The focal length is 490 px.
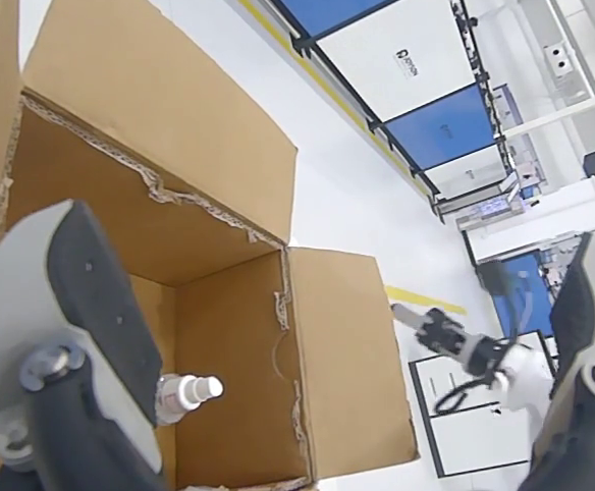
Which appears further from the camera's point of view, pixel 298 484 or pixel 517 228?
pixel 517 228

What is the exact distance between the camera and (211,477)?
477mm

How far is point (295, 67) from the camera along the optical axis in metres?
2.794

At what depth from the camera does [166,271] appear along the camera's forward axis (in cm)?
53.9

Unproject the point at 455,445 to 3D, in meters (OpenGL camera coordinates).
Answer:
(0.940, -1.193, -2.879)

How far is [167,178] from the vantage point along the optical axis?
0.395 meters

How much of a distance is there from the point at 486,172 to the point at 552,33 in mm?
2193

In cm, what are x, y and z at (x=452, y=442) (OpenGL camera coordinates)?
(92.4, -117.7, -288.7)

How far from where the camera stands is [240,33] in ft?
7.558

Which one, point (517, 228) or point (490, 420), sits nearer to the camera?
point (490, 420)

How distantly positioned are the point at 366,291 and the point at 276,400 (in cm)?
15.1

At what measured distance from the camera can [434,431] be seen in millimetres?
2915

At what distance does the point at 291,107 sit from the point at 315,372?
229.2 cm

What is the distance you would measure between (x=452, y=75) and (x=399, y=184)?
3.455 feet

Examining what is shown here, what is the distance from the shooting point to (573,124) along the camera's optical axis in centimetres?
543.9

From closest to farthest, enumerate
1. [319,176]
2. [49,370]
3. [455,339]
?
[49,370] < [455,339] < [319,176]

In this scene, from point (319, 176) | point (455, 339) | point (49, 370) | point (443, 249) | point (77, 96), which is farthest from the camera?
point (443, 249)

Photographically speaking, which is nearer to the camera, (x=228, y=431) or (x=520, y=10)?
(x=228, y=431)

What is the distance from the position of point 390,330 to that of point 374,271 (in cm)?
6.8

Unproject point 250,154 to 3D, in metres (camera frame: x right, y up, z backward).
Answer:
(-0.046, 0.091, -0.485)

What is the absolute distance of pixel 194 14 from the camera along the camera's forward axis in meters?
1.976

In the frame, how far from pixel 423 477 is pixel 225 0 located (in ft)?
8.757

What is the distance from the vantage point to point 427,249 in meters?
4.351
